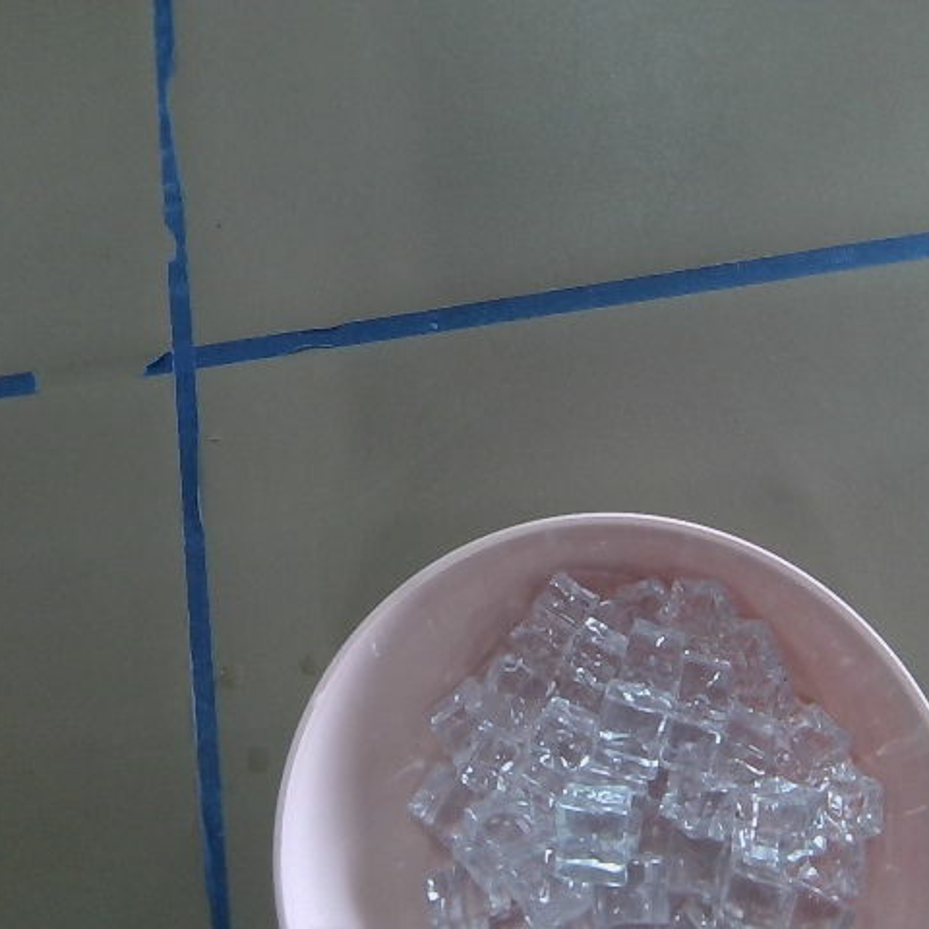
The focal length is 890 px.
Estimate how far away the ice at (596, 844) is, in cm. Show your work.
True size ≈ 3.4 cm
Endpoints: (596, 784), (596, 883)
Apparent size = 883 - 784 = 99 px
Depth = focal length · true size / apparent size = 890 · 3.4 / 99 = 30.6 cm
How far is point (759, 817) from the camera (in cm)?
29.9
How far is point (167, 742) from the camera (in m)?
0.38
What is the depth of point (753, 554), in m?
0.26
